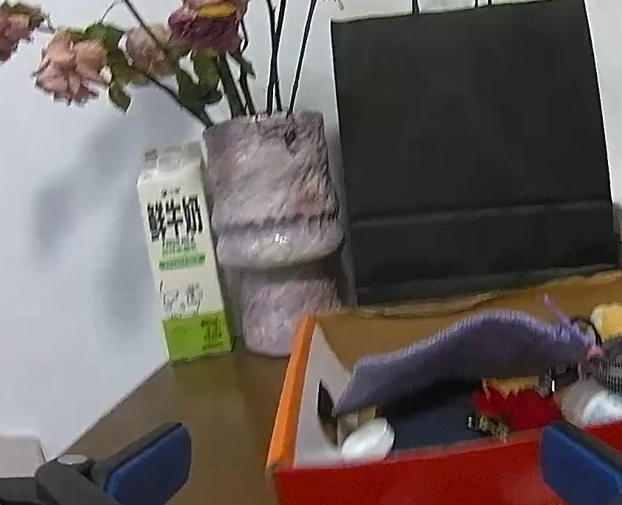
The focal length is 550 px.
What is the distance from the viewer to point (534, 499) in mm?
196

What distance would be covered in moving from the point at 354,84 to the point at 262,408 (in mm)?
313

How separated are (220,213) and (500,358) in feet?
1.139

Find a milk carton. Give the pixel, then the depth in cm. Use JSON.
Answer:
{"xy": [184, 255], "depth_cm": 59.1}

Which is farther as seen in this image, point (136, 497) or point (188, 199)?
point (188, 199)

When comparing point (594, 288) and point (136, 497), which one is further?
point (594, 288)

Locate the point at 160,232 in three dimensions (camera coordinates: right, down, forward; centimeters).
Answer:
(-16.5, -2.3, 58.8)

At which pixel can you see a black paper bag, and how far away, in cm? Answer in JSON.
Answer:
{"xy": [471, 144], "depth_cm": 50.3}

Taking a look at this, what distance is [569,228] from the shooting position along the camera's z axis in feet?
1.598

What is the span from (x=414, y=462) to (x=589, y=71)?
1.392ft

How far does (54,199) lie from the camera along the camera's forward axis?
28.89 inches

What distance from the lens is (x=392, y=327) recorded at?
425mm

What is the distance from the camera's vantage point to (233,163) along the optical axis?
53.4cm

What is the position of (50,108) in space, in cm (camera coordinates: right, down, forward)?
(-37.9, -21.1, 71.4)

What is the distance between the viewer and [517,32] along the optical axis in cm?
47.4

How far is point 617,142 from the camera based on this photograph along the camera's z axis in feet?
1.866

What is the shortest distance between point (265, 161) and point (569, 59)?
1.014ft

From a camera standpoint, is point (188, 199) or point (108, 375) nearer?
point (188, 199)

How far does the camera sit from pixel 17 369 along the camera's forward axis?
80.0cm
